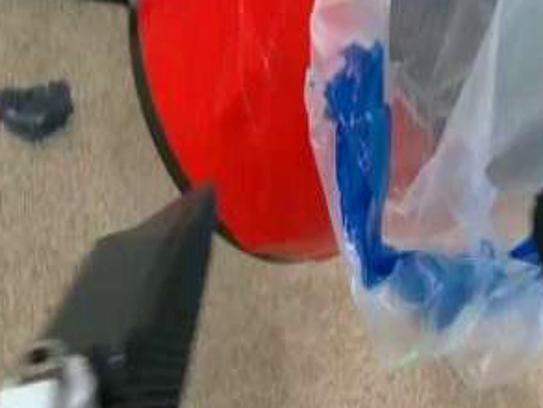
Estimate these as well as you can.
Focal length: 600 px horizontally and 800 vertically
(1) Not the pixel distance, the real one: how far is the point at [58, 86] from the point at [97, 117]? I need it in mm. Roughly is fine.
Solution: 38mm
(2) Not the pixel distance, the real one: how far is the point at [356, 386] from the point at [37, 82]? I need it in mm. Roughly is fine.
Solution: 345mm
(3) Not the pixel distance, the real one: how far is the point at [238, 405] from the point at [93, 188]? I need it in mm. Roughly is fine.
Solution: 182mm
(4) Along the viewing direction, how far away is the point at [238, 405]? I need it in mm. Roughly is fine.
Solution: 486mm
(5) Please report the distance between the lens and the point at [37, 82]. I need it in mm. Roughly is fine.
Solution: 541mm
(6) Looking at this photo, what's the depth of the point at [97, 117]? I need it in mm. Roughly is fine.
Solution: 548mm
